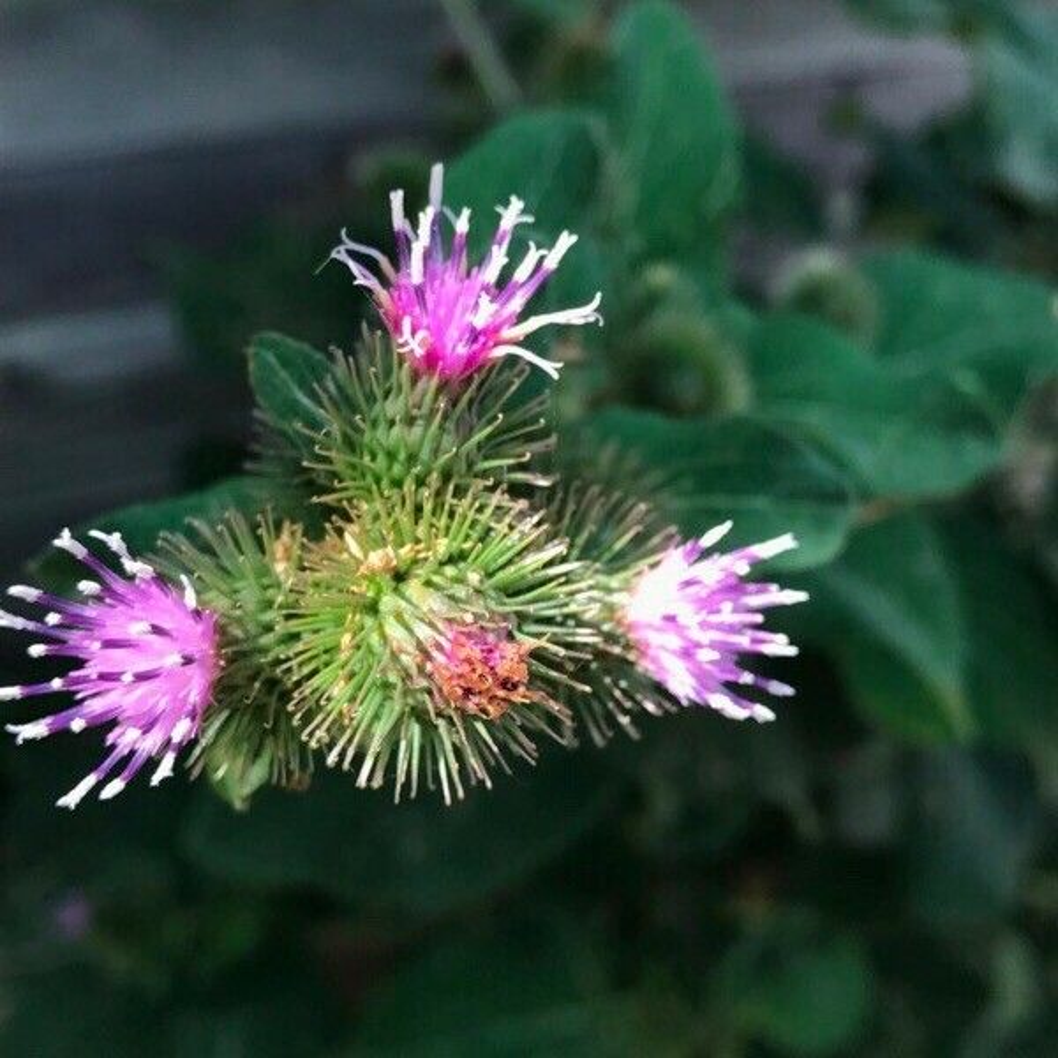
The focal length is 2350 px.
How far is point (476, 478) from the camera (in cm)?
16.8
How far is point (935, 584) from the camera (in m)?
0.242
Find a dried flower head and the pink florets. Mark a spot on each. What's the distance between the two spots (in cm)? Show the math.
Dried flower head: pixel (434, 637), depth ≈ 15.7 cm
Pink florets: pixel (459, 291), depth ≈ 16.5 cm
Offset in the image plane ≈ 2.4 cm
Depth offset = 16.5 - 15.7 = 0.8 cm
Total distance = √(offset in the image plane² + depth offset²) = √(2.4² + 0.8²) = 2.5 cm
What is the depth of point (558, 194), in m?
0.202
